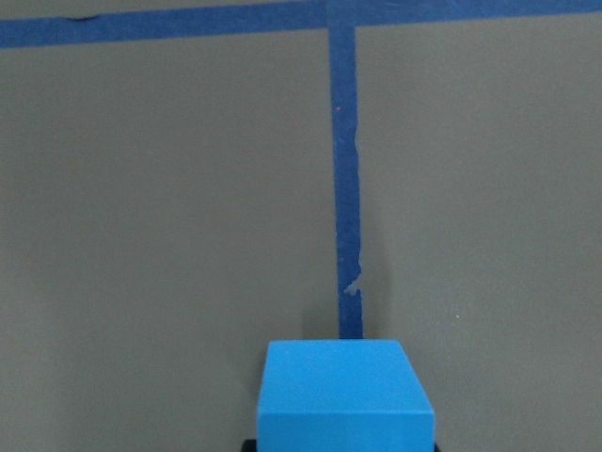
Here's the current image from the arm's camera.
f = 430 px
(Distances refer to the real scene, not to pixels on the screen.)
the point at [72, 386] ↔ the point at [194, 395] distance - 53 mm
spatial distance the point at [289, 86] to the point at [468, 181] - 79 mm
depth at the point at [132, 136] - 169 mm
